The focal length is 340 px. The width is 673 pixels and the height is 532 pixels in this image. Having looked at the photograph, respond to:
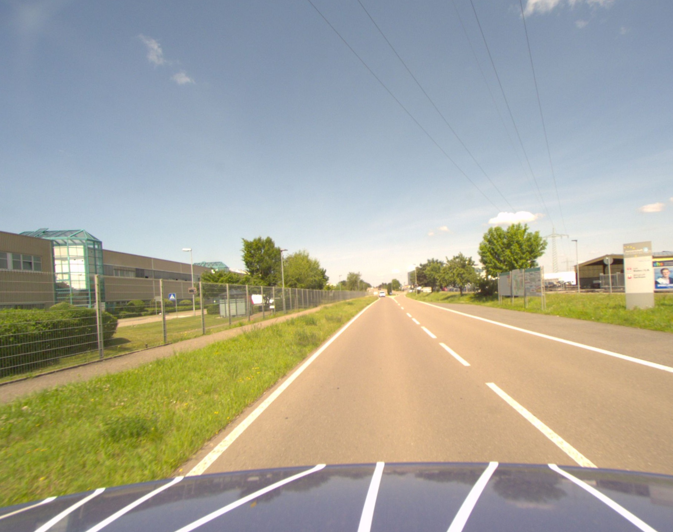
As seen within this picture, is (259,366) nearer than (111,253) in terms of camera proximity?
Yes

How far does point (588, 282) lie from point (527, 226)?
32.4 meters

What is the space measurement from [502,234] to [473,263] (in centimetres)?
1272

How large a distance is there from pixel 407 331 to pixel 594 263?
53.9 metres

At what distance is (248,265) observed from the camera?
4890cm

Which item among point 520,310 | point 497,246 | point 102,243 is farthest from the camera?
point 102,243

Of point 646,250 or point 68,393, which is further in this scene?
point 646,250

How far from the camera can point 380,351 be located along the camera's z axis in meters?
9.05

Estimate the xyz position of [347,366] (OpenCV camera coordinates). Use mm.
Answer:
(280, 2291, 7511)

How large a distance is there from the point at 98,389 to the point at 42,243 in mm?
49258

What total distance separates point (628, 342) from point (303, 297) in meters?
27.5

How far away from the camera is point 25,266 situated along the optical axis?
139 feet

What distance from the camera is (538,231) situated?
29.1m

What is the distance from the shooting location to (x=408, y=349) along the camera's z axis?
934cm

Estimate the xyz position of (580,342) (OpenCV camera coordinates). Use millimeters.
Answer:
(7130, 2199, 8782)

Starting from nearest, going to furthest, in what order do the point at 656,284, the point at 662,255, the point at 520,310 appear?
the point at 656,284
the point at 520,310
the point at 662,255

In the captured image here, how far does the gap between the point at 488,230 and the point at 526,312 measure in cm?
1387

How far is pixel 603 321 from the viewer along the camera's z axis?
12.7 meters

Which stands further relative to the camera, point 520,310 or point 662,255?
point 662,255

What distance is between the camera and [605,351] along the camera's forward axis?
7.51 metres

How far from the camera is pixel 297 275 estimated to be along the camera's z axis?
36859mm

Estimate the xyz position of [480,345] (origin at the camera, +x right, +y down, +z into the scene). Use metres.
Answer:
(4.25, 2.32, 9.18)

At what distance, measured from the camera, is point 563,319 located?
49.0ft
